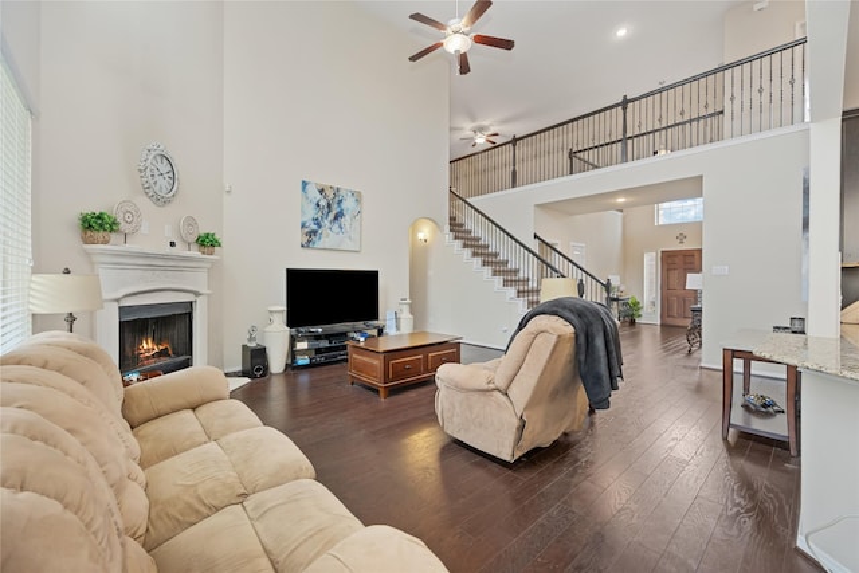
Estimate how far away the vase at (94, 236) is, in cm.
331.9
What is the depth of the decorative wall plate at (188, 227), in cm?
417.6
